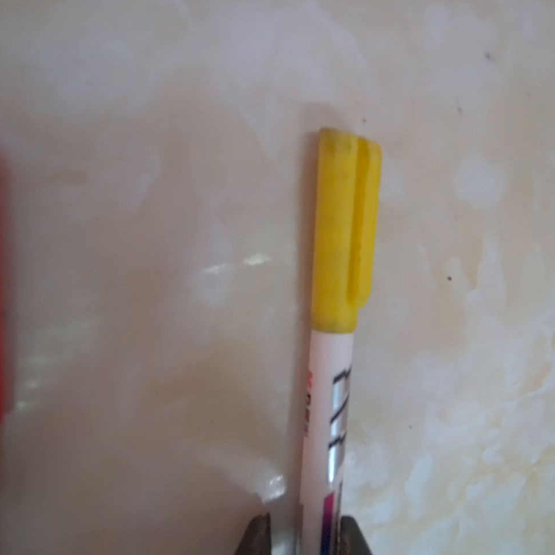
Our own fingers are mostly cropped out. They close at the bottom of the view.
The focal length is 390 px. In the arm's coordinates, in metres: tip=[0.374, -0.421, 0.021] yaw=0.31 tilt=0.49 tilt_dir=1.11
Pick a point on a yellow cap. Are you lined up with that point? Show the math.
Yellow cap: at (347, 154)
Spot straight below the gripper: (293, 524)
Offset right in the picture ≈ 0.010 m
Offset up in the picture ≈ 0.084 m
Picture right, in the arm's axes = (cos(yaw), sin(yaw)) = (cos(0.31), sin(0.31)) = (0.952, 0.305)
Picture up, in the arm's axes = (-sin(yaw), cos(yaw)) = (-0.305, 0.952)
Move = offset right × picture right + offset up × picture up = 0.010 × (0.952, 0.305) + 0.084 × (-0.305, 0.952) = (-0.016, 0.083) m
New position = tip + move = (0.374, -0.421) + (-0.016, 0.083) = (0.358, -0.338) m
Distance to move = √((-0.016)² + 0.083²) = 0.085 m
Lined up (within 0.02 m)? 0.085 ≥ 0.02, so no
